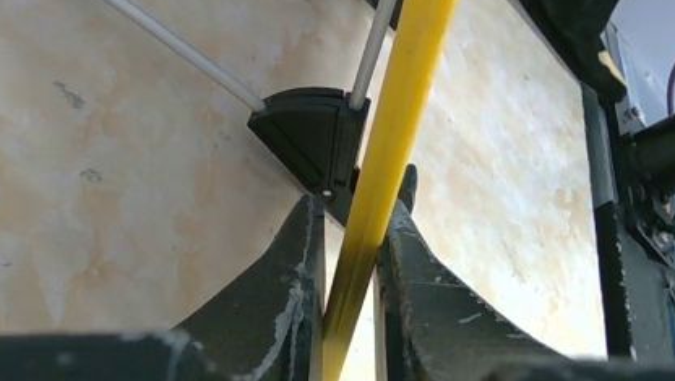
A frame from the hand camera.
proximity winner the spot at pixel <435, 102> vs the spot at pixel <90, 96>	The spot at pixel <90, 96>.
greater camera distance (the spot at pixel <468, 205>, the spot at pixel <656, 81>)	The spot at pixel <656, 81>.
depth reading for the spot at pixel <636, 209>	54.1 cm.
